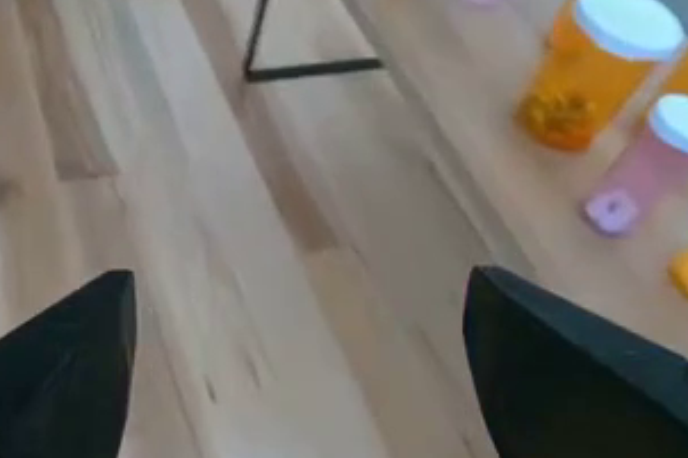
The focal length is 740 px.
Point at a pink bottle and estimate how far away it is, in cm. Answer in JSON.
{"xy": [684, 135], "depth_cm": 27.1}
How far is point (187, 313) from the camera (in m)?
0.423
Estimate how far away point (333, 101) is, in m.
0.565
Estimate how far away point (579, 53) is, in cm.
31.5
